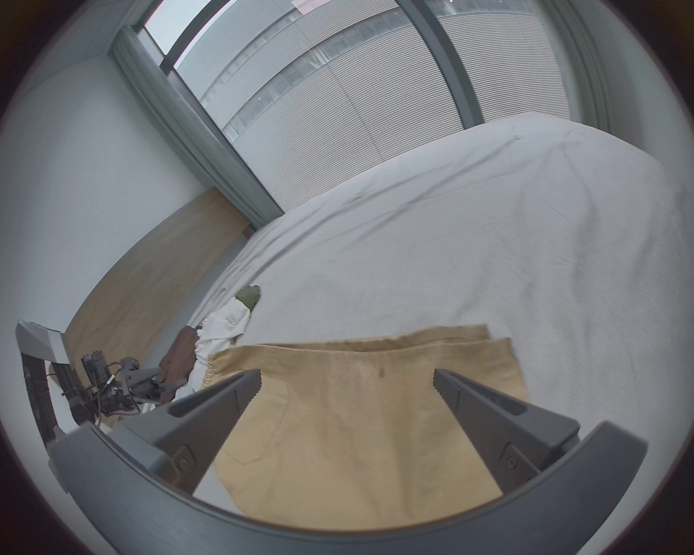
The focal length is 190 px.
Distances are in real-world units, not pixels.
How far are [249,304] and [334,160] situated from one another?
983 millimetres

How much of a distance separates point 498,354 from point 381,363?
11.6 cm

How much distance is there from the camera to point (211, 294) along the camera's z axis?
0.81 meters

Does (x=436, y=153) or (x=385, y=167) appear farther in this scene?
(x=385, y=167)

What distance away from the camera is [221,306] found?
616mm

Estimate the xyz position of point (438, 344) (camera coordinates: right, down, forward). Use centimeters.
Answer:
(8.3, 5.9, 15.3)

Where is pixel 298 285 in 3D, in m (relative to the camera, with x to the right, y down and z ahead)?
(-0.109, 0.016, 0.416)

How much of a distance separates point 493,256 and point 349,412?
0.26 m

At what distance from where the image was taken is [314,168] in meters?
1.08

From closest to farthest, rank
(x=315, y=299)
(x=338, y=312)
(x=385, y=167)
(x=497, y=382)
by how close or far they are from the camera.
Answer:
(x=497, y=382), (x=338, y=312), (x=315, y=299), (x=385, y=167)

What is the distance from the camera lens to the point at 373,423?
0.16 m

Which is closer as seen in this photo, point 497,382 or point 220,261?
point 497,382

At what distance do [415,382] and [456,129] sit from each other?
4.122 ft

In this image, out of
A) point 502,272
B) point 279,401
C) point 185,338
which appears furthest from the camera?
point 185,338

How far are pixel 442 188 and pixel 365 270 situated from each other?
10.74 inches

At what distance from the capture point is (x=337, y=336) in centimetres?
25.9

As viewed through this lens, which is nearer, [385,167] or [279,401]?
[279,401]

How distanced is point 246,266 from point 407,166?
30.74 inches

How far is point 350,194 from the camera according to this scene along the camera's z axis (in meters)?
0.70

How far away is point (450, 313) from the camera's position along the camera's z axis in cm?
19.0

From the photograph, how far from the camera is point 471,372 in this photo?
0.422 feet

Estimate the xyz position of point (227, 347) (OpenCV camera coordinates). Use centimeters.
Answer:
(-27.5, 16.0, 37.6)

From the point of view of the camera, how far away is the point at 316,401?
202 mm
